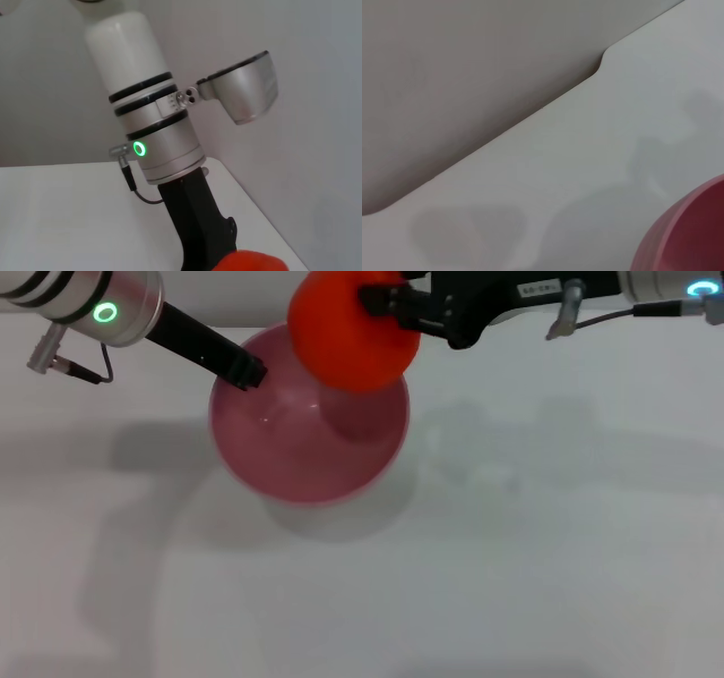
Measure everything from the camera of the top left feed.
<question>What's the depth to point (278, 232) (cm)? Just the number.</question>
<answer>60.6</answer>
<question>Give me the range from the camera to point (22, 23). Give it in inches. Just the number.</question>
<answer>31.5</answer>
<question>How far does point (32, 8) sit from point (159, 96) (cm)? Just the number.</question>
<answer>65.9</answer>
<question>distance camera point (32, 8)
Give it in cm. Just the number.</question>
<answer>78.5</answer>
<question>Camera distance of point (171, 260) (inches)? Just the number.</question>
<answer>20.1</answer>
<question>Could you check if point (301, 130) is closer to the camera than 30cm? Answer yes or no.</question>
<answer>no</answer>
